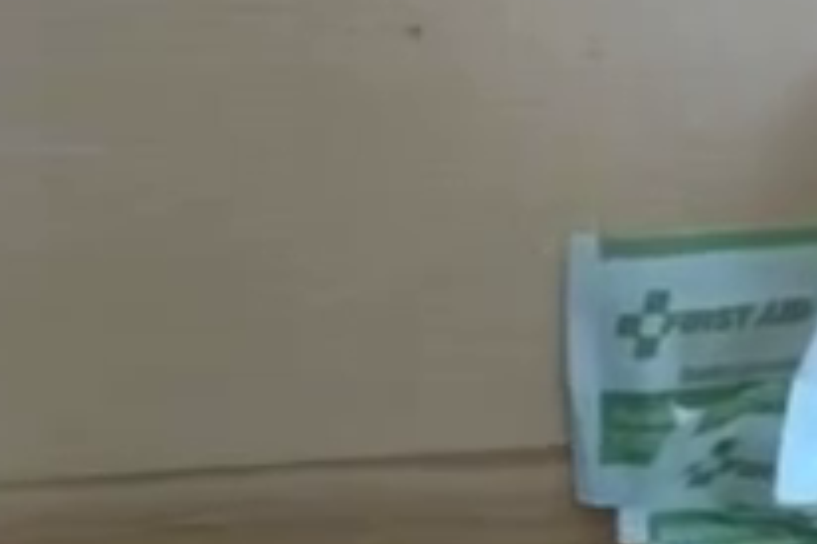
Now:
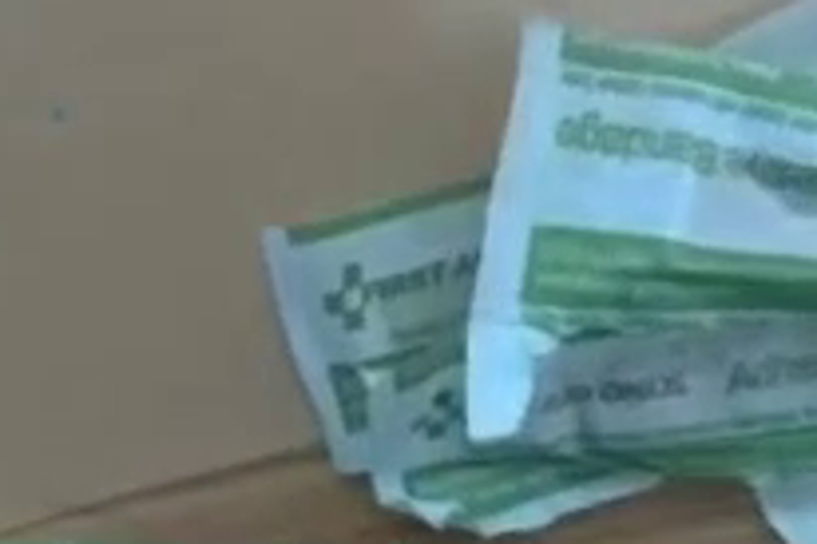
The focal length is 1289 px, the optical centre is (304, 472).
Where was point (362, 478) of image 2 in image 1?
[607, 513]
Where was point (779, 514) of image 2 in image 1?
out of view
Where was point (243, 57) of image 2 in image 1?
[619, 32]
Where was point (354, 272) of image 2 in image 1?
[661, 298]
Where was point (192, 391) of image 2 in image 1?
[456, 374]
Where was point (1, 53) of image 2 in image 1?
out of view
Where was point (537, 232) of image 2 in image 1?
out of view
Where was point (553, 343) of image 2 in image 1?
out of view
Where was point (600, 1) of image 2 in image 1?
out of view
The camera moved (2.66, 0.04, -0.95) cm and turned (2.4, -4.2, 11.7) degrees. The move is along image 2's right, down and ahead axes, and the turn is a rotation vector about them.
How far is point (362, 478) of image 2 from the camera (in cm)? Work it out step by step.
Same point in image 1: (607, 513)
Lens distortion: small
With the camera's turn undone = (607, 513) rotated by (-2.4, 4.2, -11.7) degrees = (716, 495)
Disparity in x = 716 - 362 = 354 px
Pixels from centre = 716 - 304 = 412 px
Depth = (focal length · move right - pixels from centre · move ahead) / disparity = (1289 · 2.66 - 412 · (-0.95)) / 354 = (3428.74 - (-391.4)) / 354 = 3820.14 / 354 = 10.8 cm
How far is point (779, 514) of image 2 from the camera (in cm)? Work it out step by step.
Same point in image 1: out of view, so can't triangulate
Estimated depth ≈ 11.1 cm
